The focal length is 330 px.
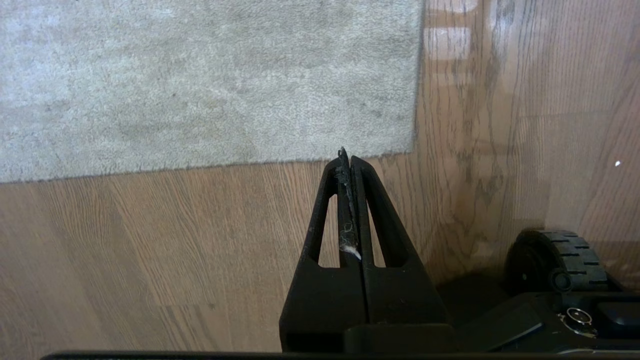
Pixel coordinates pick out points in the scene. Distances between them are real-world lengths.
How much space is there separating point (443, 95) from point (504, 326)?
301 mm

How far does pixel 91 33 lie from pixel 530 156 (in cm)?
64.4

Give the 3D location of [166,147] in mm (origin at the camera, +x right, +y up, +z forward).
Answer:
(-231, 55, 487)

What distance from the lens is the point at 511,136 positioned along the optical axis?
0.477m

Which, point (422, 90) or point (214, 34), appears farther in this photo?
point (422, 90)

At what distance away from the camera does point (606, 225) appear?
0.533 metres

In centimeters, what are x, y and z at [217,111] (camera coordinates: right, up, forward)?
(-14.7, 10.3, 46.3)

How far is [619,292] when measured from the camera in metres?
0.375

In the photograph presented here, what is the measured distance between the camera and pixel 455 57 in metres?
0.436

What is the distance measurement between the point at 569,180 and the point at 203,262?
2.041 feet

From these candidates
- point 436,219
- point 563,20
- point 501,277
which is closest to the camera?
point 563,20

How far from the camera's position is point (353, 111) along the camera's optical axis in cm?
45.0

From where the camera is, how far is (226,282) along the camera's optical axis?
1.968 feet

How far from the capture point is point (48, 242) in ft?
1.898

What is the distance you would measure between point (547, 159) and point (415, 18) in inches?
11.61

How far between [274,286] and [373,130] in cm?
34.0

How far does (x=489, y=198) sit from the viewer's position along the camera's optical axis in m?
0.518

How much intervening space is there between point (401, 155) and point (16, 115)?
57.4 cm

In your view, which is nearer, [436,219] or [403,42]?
[403,42]

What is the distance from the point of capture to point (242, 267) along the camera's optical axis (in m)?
0.585

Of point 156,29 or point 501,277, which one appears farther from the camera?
point 501,277

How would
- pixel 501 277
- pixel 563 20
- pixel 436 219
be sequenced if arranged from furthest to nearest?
1. pixel 501 277
2. pixel 436 219
3. pixel 563 20

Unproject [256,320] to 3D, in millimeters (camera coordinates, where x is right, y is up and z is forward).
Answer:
(-126, -267, 636)
